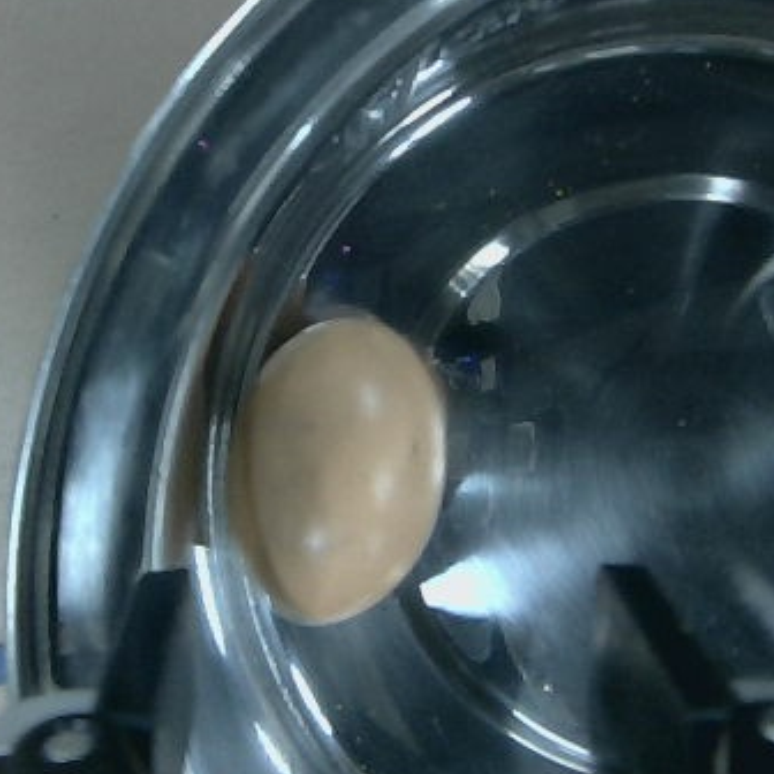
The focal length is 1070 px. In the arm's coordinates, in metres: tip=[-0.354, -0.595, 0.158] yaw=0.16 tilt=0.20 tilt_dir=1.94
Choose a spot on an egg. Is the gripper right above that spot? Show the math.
Egg: at (335, 477)
Going straight down, the gripper lands at: (381, 550)
Offset right in the image ≈ -0.010 m
Offset up in the image ≈ 0.015 m
Image right, in the arm's axes = (cos(yaw), sin(yaw)) = (cos(0.16), sin(0.16)) = (0.987, 0.159)
Image up, in the arm's axes = (-sin(yaw), cos(yaw)) = (-0.159, 0.987)
Move = offset right · image right + offset up · image up = -0.010 · (0.987, 0.159) + 0.015 · (-0.159, 0.987) = (-0.012, 0.013) m
New position = tip + move = (-0.354, -0.595) + (-0.012, 0.013) = (-0.366, -0.582) m
Length of the move = √((-0.012)² + 0.013²) = 0.018 m
Lined up (within 0.02 m)? 0.018 < 0.02, so yes
